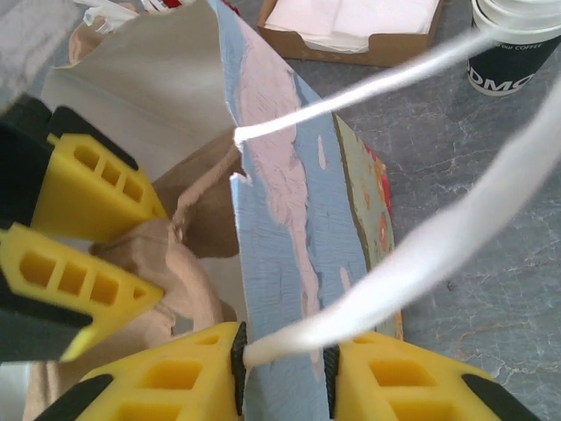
- camera to the cup seen at <497, 72> distance pls
Reply in plain English.
- From where the picture was taken, the cup seen at <497, 72> is about 328 millimeters away.
- Give the horizontal offset in the image from the fingertips to the cup seen at <497, 72>. Reply in plain English.
- Seen from the wrist camera, the cup seen at <497, 72> is offset from the fingertips by 206 millimeters right.
- need the TCP aimed at the cup seen at <497, 72>, camera frame up or down? Reply in plain English.
- In my own camera frame, to point at the cup seen at <497, 72> I have to go up.
